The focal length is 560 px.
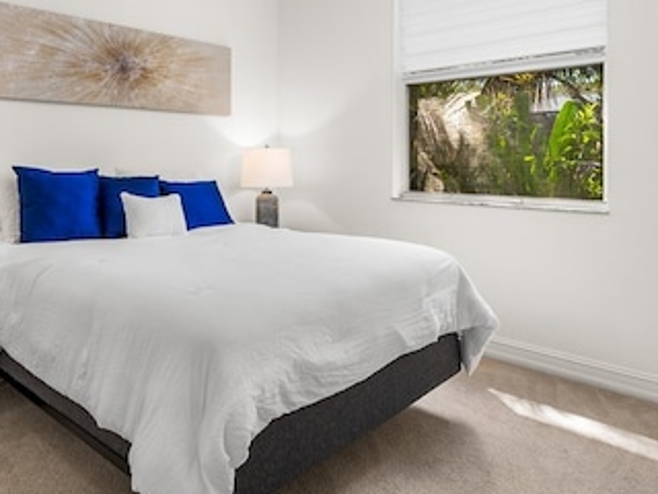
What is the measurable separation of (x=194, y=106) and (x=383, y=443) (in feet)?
8.20

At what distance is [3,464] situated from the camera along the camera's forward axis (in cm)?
209

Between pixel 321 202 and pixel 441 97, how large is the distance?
3.85 ft

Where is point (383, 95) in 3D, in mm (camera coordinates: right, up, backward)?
(362, 1040, -3761)

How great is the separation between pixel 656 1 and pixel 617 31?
0.20 meters

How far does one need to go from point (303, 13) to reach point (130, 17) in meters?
1.38

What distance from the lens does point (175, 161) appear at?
3730mm

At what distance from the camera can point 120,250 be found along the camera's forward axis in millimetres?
2526

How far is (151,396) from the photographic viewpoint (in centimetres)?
157

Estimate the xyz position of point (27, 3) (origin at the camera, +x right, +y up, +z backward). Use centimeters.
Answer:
(-168, 136, -287)

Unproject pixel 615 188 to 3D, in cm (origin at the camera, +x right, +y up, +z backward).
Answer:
(142, 31, -291)

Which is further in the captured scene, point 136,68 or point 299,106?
point 299,106

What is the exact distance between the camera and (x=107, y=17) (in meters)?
3.24

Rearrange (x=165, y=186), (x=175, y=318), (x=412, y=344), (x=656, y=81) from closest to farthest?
(x=175, y=318)
(x=412, y=344)
(x=656, y=81)
(x=165, y=186)

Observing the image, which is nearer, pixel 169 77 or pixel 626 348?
pixel 626 348

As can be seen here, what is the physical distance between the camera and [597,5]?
2.88 m

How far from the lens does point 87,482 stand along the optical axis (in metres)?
2.00

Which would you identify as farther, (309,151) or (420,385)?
(309,151)

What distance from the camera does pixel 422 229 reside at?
368cm

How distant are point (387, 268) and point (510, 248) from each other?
4.34 feet

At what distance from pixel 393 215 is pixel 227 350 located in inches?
96.2

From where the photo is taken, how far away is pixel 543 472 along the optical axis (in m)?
2.21

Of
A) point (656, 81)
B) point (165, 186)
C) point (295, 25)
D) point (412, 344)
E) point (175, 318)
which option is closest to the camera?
point (175, 318)
